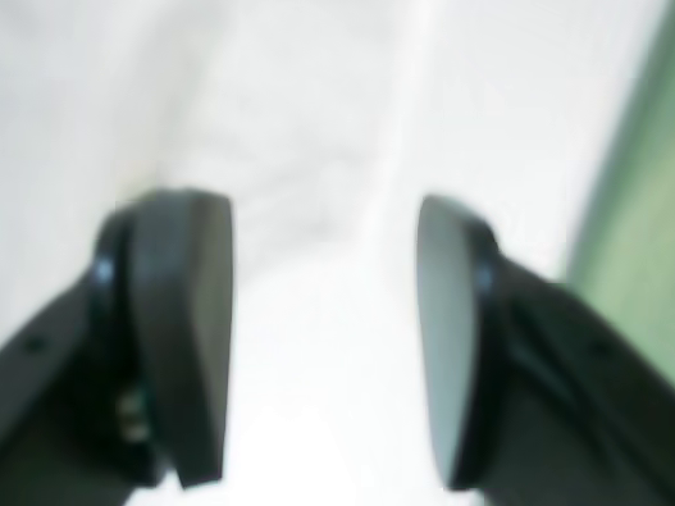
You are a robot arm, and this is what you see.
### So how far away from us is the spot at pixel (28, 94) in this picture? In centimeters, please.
18 cm

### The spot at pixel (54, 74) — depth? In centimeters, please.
19 cm

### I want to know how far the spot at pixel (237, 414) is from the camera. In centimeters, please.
21 cm

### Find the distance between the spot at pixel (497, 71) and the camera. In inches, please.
10 in

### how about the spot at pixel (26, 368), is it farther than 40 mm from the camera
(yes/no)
Yes

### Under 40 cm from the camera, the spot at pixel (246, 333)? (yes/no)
Yes

